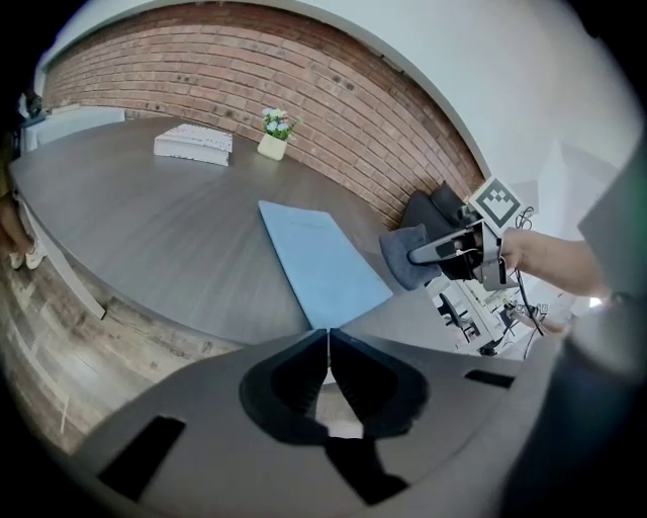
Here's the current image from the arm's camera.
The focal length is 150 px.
Which object lies further away from the lens, the spot at (254,135) or the spot at (218,347)?
=> spot at (254,135)
Is it the spot at (284,341) or the spot at (283,214) that's farther from the camera?
=> spot at (283,214)
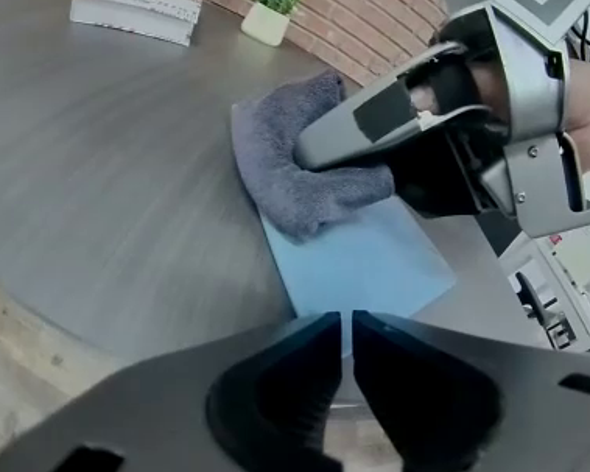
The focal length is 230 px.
Which object lies further away from the lens, the spot at (262,201) or the spot at (436,102)?
=> spot at (262,201)
Is it the spot at (417,242) or the spot at (284,189) that's farther from the camera?
=> spot at (417,242)
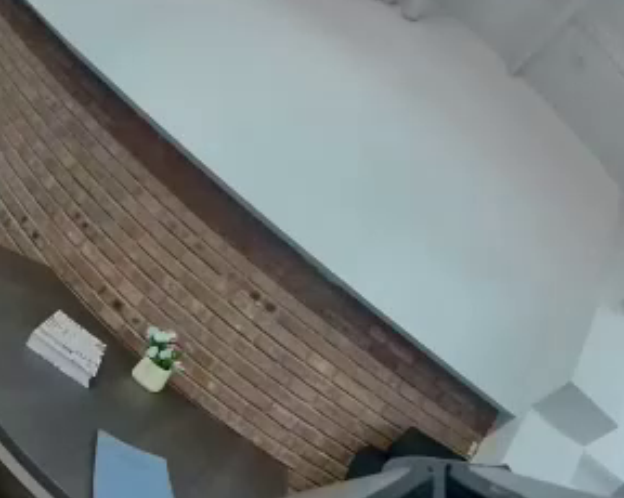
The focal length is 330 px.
Which object lies further away from the lens, the spot at (501,137) or the spot at (243,436)?
=> spot at (501,137)
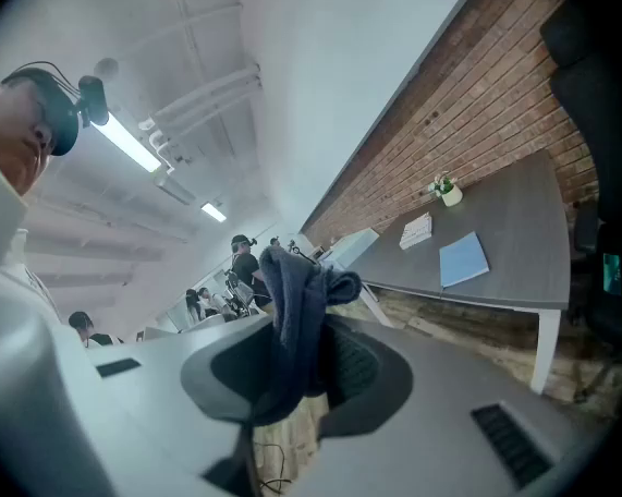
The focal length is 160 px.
Which object lies further away from the lens, the spot at (184,335) or the spot at (402,226)?
=> spot at (402,226)
